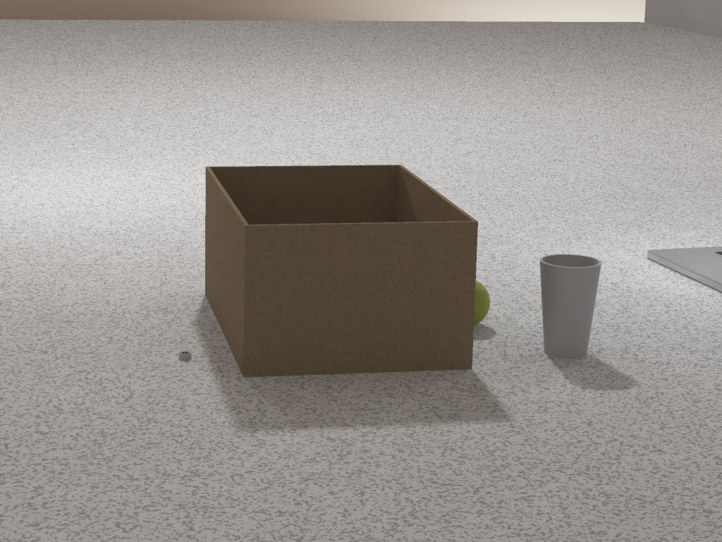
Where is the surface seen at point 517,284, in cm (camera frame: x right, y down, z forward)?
(21.5, 1.9, 228.5)

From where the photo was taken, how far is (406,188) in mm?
2156

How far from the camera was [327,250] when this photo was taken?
1.81m

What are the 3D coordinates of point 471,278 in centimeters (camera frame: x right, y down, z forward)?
(12.3, 0.8, 185.5)

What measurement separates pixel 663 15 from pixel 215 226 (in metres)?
4.95

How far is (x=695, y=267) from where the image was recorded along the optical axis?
236.0cm

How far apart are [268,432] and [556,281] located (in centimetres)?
43.4

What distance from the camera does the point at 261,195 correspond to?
85.43 inches

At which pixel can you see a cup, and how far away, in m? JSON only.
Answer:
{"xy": [568, 303], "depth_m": 1.910}

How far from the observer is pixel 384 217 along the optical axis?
221.0cm

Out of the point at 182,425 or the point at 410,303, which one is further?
the point at 410,303

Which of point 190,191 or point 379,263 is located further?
point 190,191

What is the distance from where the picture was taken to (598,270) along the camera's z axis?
1915 millimetres

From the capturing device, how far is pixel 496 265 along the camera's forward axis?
2.40 m

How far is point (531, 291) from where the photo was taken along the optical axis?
7.372 feet

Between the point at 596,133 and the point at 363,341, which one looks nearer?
the point at 363,341

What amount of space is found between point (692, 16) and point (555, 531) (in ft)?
17.40

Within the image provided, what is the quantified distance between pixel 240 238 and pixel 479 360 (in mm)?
316
